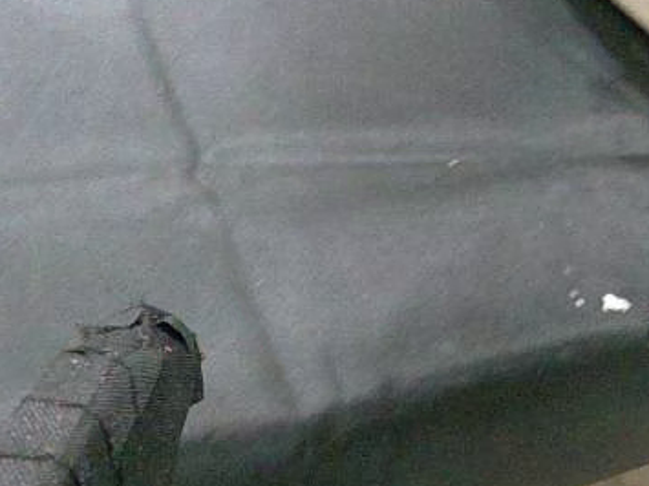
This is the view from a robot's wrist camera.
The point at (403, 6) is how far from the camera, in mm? It's about 299 millimetres away.
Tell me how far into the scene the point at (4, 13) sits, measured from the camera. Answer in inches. Approximately 9.2 inches.
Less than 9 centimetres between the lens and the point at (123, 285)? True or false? False.
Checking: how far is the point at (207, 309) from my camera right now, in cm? 18.8 centimetres.
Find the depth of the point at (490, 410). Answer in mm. Looks like 204 millimetres.
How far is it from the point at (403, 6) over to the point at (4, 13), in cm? I get 14.5 centimetres.
